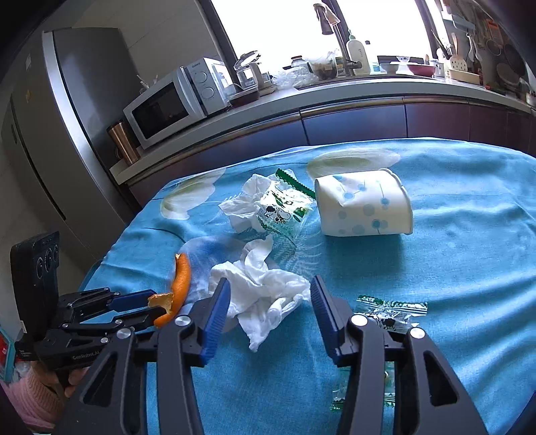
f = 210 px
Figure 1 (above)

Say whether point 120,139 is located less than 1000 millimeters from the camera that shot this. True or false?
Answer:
True.
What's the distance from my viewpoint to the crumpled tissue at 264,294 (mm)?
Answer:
148
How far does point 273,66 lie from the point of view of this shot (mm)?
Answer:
812
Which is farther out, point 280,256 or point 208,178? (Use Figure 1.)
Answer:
point 208,178
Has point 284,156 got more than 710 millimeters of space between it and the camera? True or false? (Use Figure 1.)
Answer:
False.
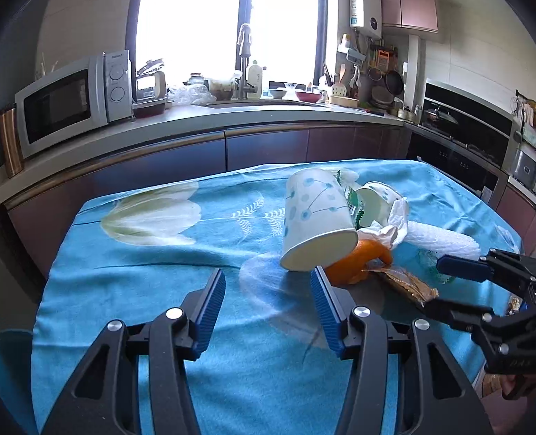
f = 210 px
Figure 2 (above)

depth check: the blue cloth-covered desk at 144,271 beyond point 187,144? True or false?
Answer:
False.
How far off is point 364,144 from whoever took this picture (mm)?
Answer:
1007
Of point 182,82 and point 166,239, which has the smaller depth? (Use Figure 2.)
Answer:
point 166,239
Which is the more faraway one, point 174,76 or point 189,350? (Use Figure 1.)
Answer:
point 174,76
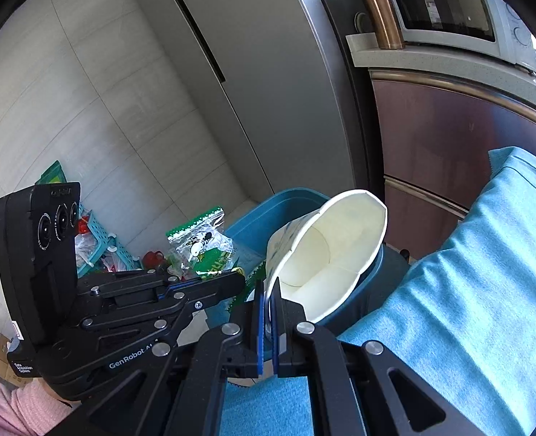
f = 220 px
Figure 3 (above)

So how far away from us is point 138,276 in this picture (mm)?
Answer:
150
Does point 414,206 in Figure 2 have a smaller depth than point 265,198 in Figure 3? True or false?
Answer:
True.
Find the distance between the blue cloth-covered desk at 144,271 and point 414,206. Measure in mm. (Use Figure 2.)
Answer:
429
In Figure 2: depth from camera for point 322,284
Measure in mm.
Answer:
97
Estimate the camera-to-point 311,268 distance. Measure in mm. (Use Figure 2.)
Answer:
182
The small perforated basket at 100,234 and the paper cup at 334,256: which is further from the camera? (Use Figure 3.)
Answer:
small perforated basket
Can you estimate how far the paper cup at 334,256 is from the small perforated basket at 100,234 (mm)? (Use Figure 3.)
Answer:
1199
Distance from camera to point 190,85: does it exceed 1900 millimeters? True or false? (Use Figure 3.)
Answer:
False.
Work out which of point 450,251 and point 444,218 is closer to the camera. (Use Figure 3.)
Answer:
point 450,251
